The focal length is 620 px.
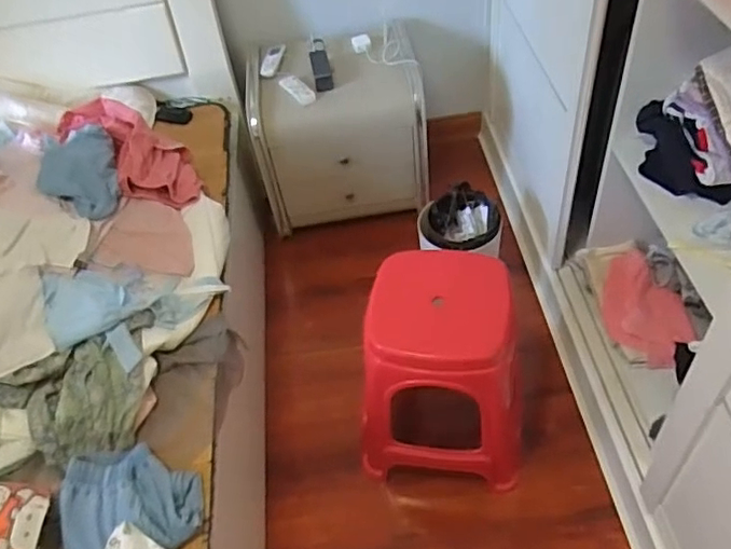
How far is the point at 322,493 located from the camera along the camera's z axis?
1.399 meters

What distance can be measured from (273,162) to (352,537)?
997 mm

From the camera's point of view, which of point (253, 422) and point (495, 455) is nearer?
point (495, 455)

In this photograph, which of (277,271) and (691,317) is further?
(277,271)

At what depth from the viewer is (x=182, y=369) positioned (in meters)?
1.164

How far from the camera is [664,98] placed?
1.250m

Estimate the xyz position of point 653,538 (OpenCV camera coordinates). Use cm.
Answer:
(53.8, 49.3, 117.3)

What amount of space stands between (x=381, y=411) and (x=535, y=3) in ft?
3.527

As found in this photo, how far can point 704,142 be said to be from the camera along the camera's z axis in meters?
1.162

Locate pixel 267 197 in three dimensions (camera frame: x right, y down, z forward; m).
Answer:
(-0.284, -0.222, 1.807)

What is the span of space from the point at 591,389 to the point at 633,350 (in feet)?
0.440

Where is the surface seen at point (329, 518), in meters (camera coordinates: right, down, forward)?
(-0.079, 0.530, 1.355)

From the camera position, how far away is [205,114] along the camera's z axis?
168.9 cm

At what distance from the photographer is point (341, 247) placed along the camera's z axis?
190.3 centimetres

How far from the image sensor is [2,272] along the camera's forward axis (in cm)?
112.3

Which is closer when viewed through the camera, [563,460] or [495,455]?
[495,455]

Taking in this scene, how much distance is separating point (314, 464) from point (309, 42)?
114.2 cm

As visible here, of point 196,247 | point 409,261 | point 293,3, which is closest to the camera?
point 409,261

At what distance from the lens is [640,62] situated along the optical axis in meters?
1.230

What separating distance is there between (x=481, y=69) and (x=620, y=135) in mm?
742

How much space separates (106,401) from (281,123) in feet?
2.966

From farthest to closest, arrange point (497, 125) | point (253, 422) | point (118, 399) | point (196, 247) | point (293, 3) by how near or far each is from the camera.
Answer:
point (497, 125) > point (293, 3) > point (253, 422) > point (196, 247) > point (118, 399)

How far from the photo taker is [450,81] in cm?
197.6
